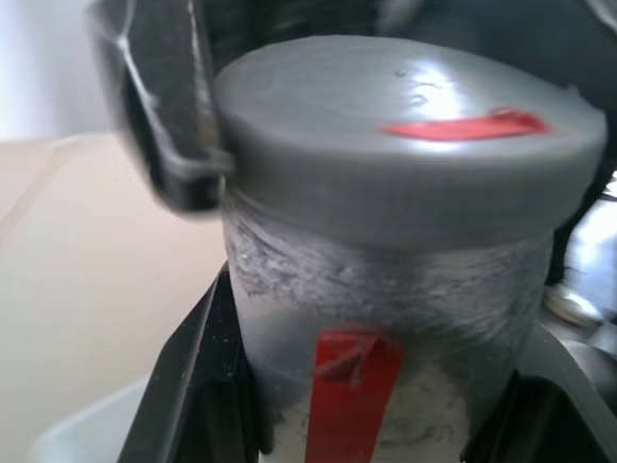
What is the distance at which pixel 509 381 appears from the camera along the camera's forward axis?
61mm

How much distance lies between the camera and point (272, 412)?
0.205 ft

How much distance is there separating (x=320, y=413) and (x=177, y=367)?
0.070ft

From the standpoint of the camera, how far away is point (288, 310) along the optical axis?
54mm

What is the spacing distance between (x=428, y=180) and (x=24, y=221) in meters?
0.488

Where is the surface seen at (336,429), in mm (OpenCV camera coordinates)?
(4, 28, 58)

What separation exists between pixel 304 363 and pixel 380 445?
0.060ft

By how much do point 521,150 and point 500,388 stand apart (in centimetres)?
3.5

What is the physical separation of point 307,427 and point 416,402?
0.016 m

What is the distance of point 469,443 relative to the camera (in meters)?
0.065

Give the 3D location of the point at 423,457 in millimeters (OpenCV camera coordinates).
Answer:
(18, 35, 63)

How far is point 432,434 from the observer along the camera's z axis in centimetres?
6.0

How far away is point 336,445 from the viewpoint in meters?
0.060

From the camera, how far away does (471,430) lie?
6.3cm

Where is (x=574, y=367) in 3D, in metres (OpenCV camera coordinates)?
(0.039, 0.020, 0.061)

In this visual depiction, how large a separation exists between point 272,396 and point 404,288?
0.084 feet

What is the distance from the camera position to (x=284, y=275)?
0.053 meters

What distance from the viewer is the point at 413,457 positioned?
6.3cm
